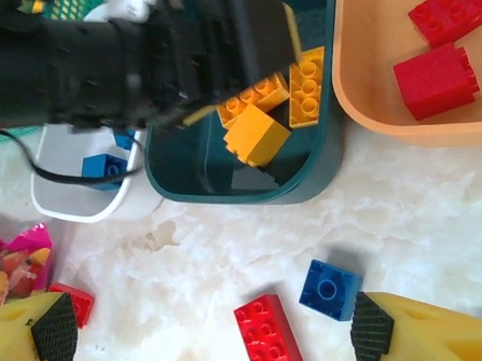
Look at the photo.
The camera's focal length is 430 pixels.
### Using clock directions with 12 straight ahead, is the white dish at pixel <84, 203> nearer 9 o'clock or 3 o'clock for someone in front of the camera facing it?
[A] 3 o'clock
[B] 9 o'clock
A

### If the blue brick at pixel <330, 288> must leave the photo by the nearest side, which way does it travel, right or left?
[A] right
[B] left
A

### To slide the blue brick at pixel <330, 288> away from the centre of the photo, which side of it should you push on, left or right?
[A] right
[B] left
B

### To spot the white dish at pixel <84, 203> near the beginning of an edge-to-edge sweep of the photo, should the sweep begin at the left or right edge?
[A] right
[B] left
B

